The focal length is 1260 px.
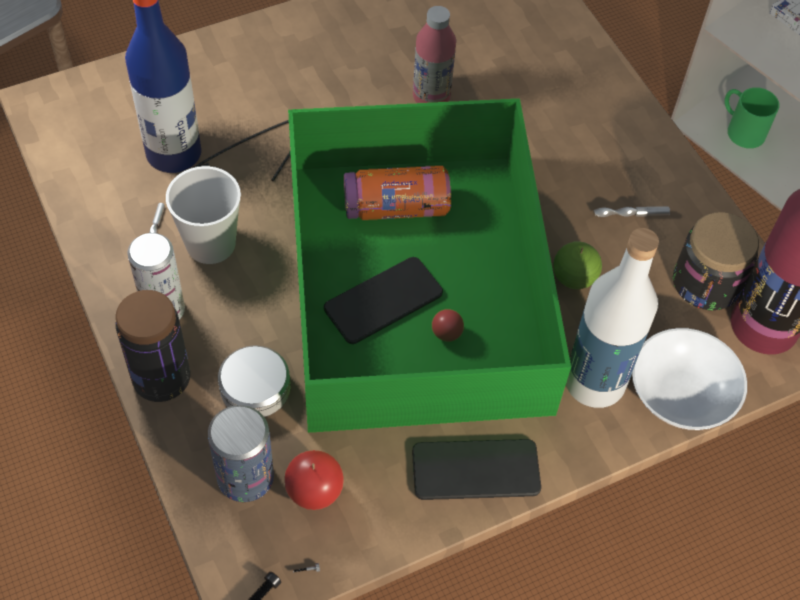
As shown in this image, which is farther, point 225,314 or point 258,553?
point 225,314

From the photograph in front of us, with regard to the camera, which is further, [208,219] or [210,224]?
[208,219]

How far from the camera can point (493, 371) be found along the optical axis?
1415mm

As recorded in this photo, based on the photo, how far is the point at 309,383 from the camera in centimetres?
139.9

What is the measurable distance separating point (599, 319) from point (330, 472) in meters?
0.34

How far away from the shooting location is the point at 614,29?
288.4 centimetres

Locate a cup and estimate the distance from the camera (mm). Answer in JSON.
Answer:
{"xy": [203, 206], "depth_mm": 1625}

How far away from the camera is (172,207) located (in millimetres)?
1565

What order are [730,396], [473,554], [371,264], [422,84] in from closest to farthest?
[730,396] < [371,264] < [422,84] < [473,554]

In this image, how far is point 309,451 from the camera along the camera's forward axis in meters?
1.43

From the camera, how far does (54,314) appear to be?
7.960 feet

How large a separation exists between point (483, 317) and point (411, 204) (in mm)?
174

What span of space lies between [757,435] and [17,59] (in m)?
1.75

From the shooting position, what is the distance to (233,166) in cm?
170.8

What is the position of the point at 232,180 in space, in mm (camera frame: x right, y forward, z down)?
(-208, 1567, -149)

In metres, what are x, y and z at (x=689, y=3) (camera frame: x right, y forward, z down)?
(0.675, 2.938, -0.691)

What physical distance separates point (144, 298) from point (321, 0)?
2.189 ft

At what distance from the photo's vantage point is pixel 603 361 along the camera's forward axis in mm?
1439
